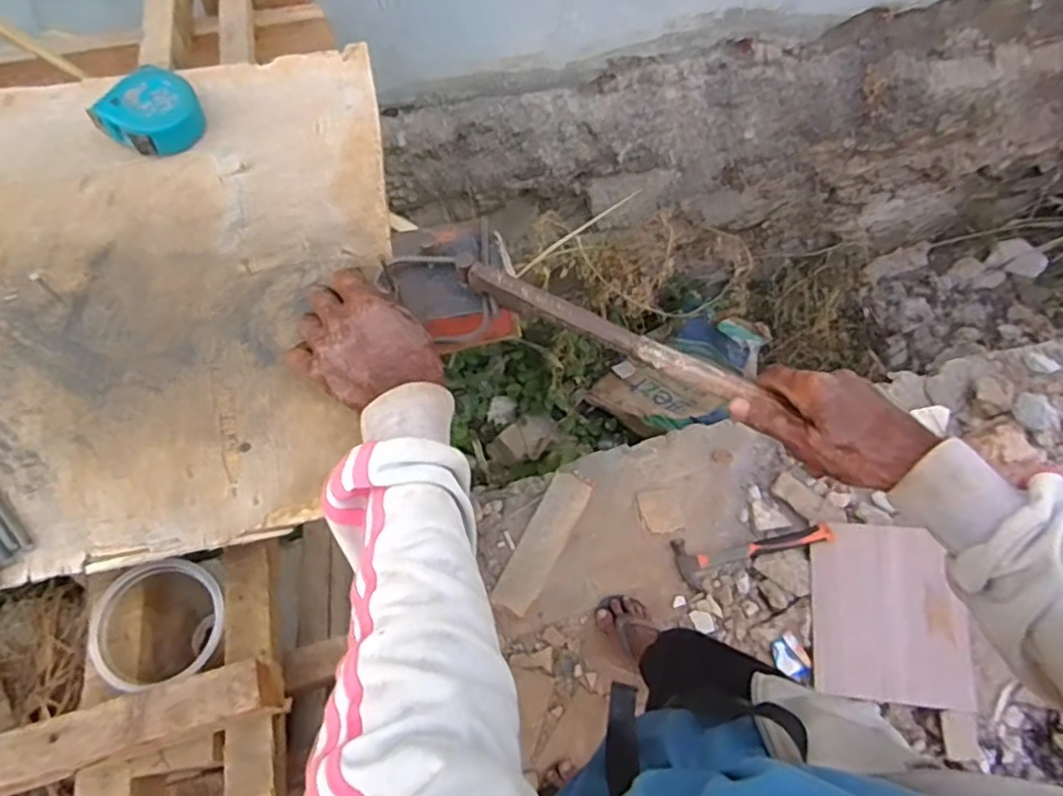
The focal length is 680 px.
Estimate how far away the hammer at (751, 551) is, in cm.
148.2
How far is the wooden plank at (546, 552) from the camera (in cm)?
152.2
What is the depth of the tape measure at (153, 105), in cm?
64.6
